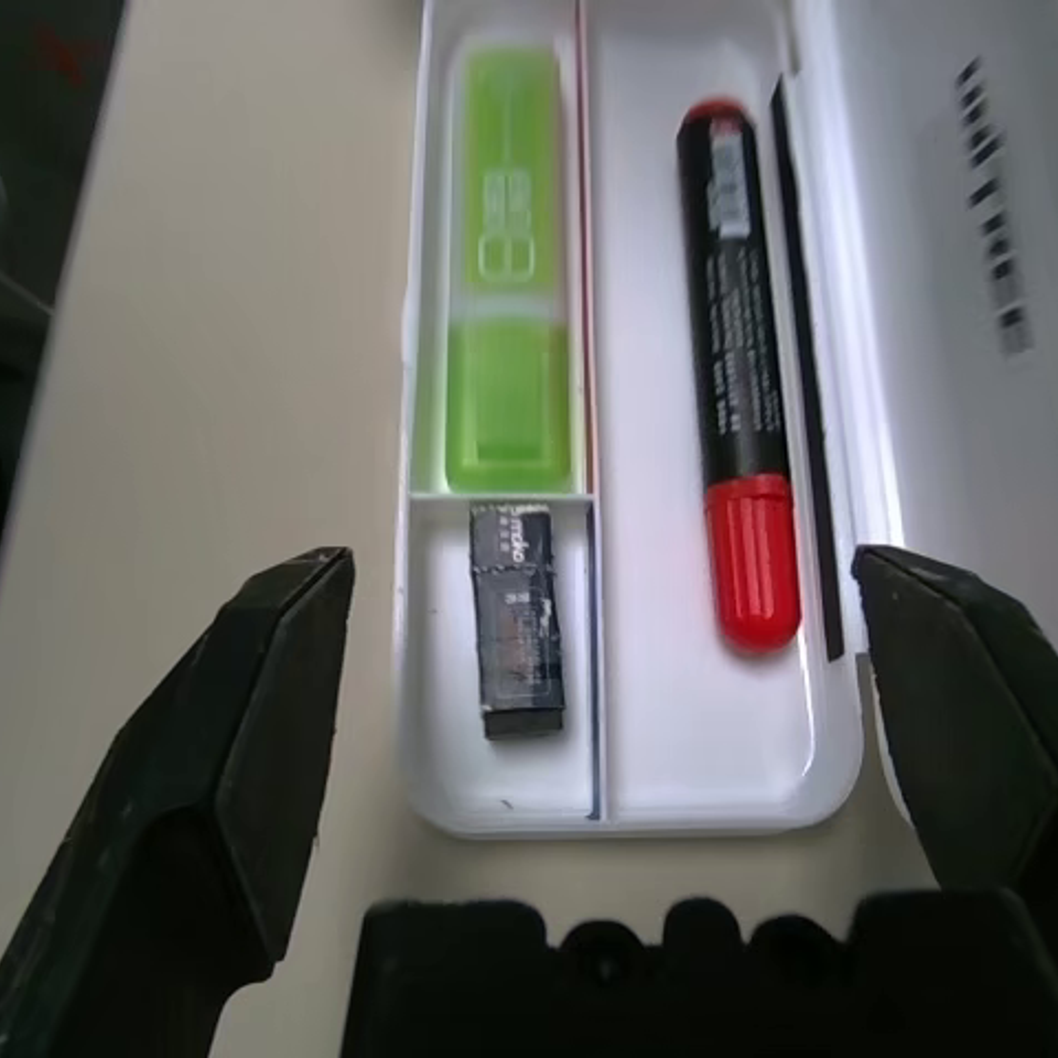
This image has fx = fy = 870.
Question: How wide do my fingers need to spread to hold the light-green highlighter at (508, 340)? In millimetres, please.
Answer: 23mm.

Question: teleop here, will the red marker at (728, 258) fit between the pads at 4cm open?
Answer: Yes.

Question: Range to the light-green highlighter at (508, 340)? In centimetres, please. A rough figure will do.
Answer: 18cm.

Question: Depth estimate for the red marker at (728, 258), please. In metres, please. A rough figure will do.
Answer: 0.18m.

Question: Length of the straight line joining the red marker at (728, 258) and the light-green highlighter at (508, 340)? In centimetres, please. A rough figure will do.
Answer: 5cm.

